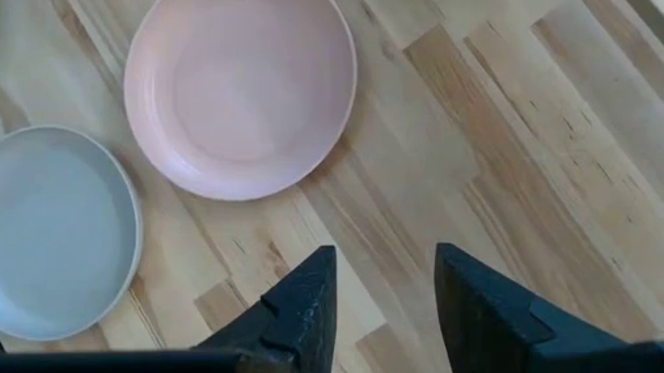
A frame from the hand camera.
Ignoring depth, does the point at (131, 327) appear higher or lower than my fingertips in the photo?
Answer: The point at (131, 327) is lower in the photo.
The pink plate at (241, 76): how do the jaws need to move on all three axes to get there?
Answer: The TCP reaches the pink plate at (241, 76) after a tool-frame translation of 10.2 centimeters left, 1.9 centimeters up and 28.3 centimeters forward.
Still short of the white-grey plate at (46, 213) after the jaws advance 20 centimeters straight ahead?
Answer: yes
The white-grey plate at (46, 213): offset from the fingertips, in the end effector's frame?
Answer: The hand-frame displacement from the fingertips to the white-grey plate at (46, 213) is 28.7 centimeters left, 10.1 centimeters down and 25.9 centimeters forward.
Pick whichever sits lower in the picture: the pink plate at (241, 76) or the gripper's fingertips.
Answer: In the picture, the gripper's fingertips appear lower than the pink plate at (241, 76).
